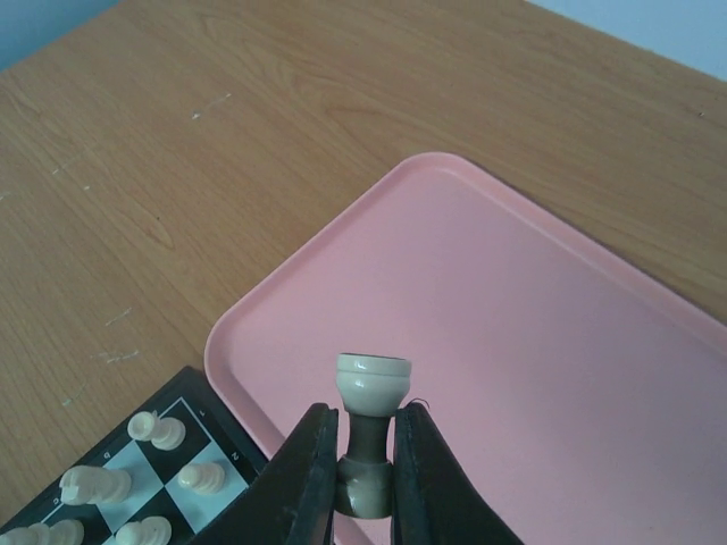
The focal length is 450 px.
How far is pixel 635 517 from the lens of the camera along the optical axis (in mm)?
211

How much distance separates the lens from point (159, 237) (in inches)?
12.82

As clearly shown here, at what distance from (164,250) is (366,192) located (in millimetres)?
152

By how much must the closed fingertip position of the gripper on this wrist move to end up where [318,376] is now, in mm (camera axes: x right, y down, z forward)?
(-28, 28, 166)

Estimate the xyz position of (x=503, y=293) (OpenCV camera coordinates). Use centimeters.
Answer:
(8.5, 1.3, 27.1)

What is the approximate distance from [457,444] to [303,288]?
131mm

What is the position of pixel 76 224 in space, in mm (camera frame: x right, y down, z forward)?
(-223, -37, 341)

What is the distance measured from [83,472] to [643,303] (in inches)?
12.10

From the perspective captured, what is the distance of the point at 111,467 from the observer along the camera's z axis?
237 mm

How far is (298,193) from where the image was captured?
33.0 centimetres

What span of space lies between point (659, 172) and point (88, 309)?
1.325 ft

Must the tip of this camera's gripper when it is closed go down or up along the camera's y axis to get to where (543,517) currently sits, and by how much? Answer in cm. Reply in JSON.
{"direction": "down", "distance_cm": 8.6}

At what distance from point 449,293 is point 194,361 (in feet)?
0.54

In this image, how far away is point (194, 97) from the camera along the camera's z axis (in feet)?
1.29

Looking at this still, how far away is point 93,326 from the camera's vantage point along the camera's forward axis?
0.977 ft

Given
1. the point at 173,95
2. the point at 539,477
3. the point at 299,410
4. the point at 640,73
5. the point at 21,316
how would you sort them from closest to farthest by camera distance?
1. the point at 539,477
2. the point at 299,410
3. the point at 21,316
4. the point at 640,73
5. the point at 173,95

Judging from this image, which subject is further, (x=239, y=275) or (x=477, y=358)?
(x=239, y=275)

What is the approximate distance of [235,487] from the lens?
226 mm

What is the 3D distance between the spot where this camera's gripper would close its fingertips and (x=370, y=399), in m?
0.01

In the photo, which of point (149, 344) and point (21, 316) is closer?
point (149, 344)

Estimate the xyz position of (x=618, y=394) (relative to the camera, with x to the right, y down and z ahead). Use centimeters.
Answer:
(13.7, 6.6, 23.7)

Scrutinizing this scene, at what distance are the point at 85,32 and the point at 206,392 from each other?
0.43 m

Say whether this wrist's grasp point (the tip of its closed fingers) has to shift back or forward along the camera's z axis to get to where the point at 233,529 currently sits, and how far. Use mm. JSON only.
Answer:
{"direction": "back", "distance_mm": 45}

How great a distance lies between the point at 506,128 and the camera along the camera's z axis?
1.099ft

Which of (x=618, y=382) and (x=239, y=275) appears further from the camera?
(x=239, y=275)

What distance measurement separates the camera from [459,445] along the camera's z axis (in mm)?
235

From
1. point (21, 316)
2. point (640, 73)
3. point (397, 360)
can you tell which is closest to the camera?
point (397, 360)
